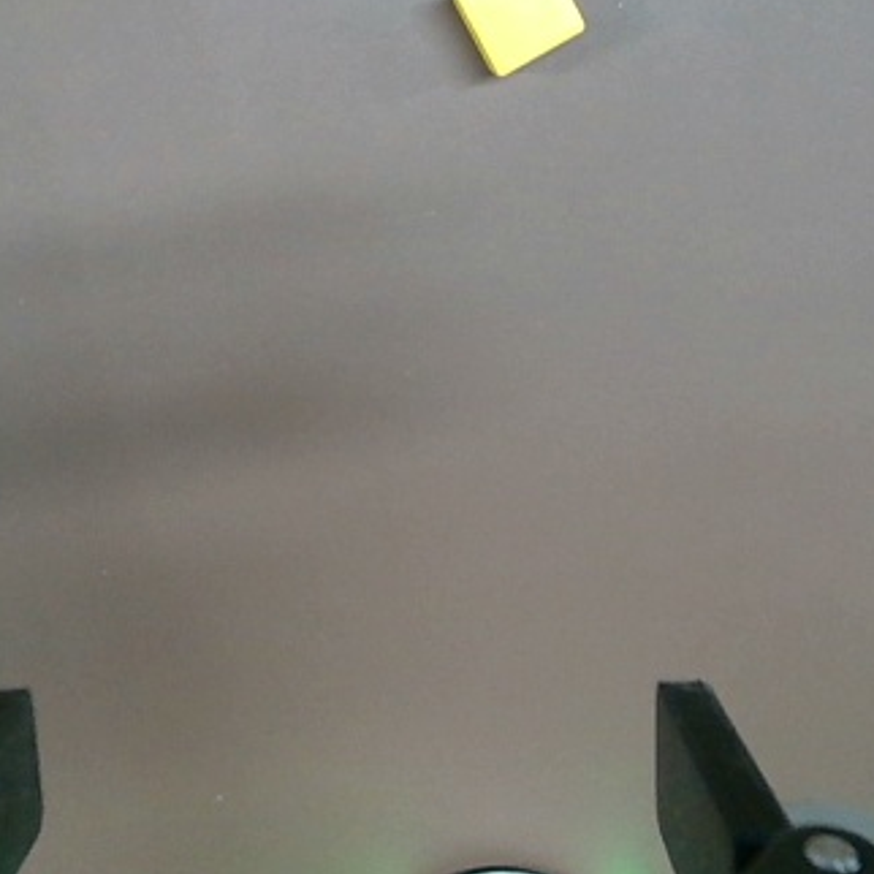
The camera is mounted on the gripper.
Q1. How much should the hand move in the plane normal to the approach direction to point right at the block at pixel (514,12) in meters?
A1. Right: 0.063 m, up: 0.171 m.

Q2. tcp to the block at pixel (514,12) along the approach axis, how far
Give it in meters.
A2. 0.386 m.

